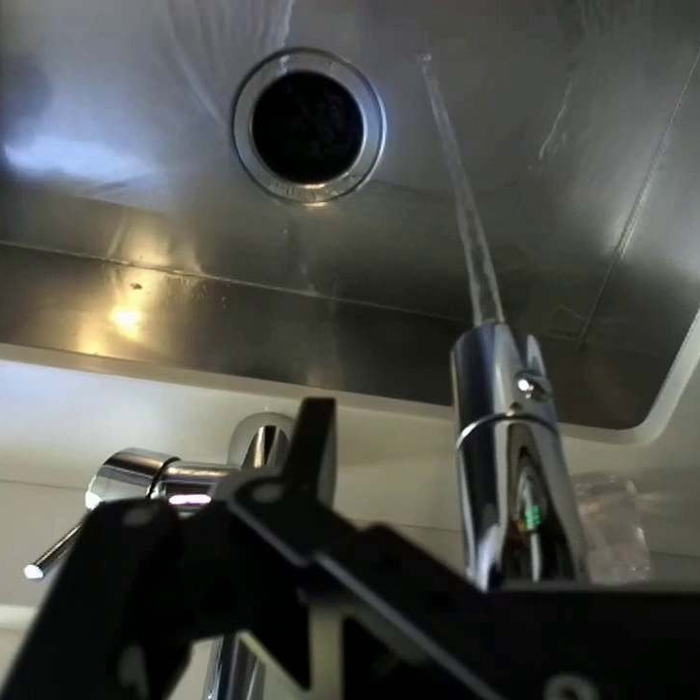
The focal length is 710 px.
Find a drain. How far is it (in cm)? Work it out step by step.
Pixel: (310, 127)
Edges: (293, 200), (323, 53)
Size in pixels = √((323 - 293)² + (200 - 53)²) = 150 px
Physical size ≈ 11.5 cm
Distance from the camera = focal length · physical size / size in pixels = 710 · 11.5 / 150 = 54.4 cm
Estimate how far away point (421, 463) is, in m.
0.514
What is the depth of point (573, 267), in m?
0.638
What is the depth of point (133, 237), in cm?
58.7
